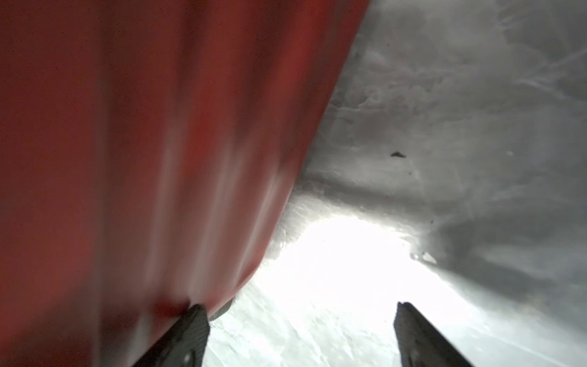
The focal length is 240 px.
Input: please estimate depth for the spot at pixel [296, 342]
Report lengths in centimetres.
Output: 16.6
Input: How far do you reckon the spot at pixel [518, 319] is from the spot at pixel [459, 204]? Report lengths in centimetres.
Output: 5.0
Input: What's the depth to the spot at pixel [459, 204]? Report lengths in centimetres.
Output: 10.0
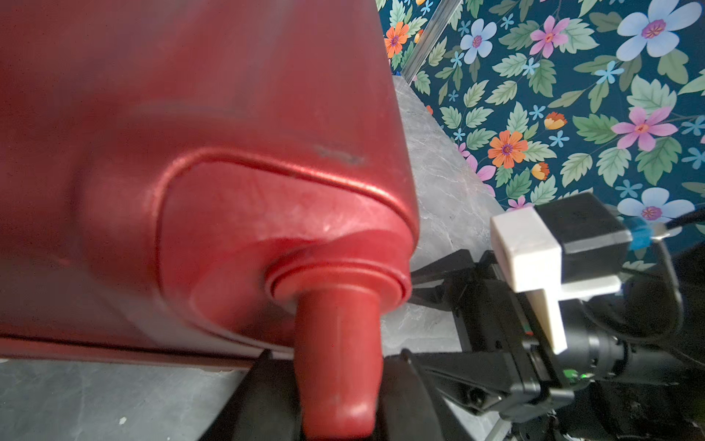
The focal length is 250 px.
Input: please estimate depth for the spot at pixel [371, 207]
Report lengths in centimetres.
Output: 6.0
Input: How far do you reckon the spot at pixel [349, 294] is from the spot at pixel [592, 343]? Report lengths in centimetres.
Output: 20.9
Input: What's the depth to the spot at pixel [517, 176]? Report lengths in centimetres.
Output: 61.5
